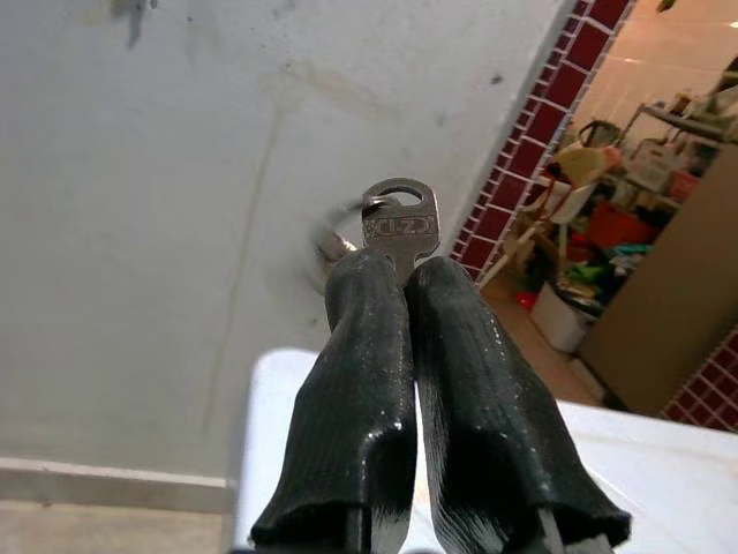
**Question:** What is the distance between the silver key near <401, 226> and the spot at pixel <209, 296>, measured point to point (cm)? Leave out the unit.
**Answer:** 62.9

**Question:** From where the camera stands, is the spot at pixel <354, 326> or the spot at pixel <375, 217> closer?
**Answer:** spot at pixel <354, 326>

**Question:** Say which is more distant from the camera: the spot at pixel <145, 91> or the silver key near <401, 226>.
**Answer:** spot at pixel <145, 91>

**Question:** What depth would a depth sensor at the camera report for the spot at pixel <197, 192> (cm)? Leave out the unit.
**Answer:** 61.6

